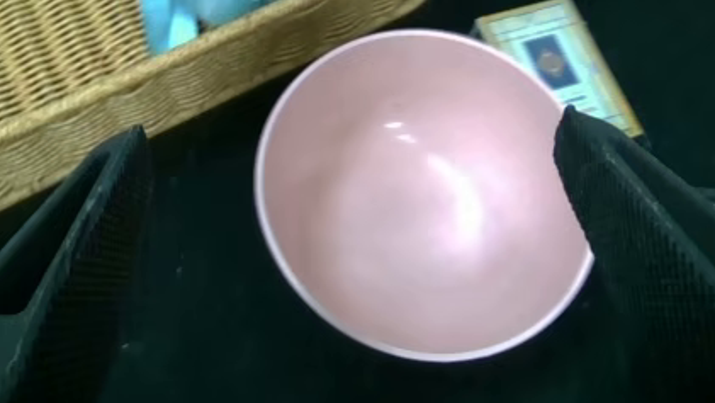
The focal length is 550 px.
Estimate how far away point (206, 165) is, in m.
0.309
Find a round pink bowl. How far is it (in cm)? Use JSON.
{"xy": [430, 198], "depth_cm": 29.6}
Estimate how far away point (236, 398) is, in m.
0.268
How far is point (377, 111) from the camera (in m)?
0.292
